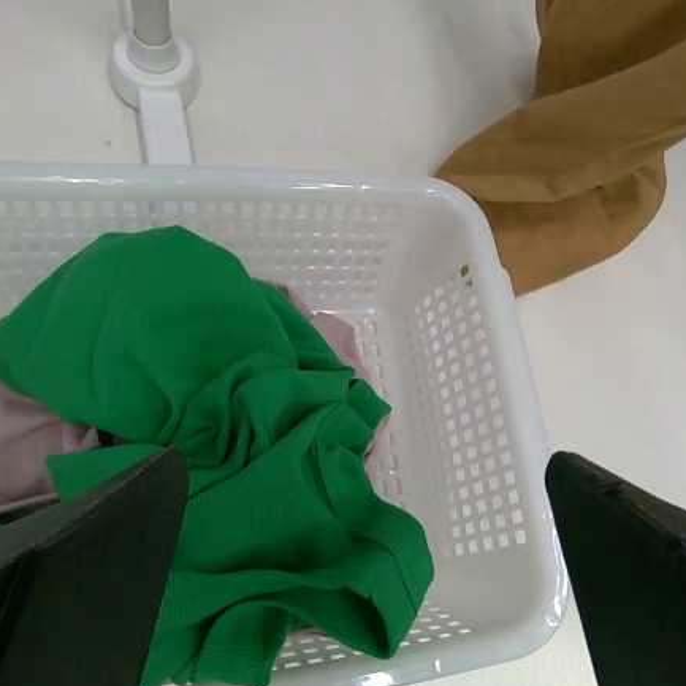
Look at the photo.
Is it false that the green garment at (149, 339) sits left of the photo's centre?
No

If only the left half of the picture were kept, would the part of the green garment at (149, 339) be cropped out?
No

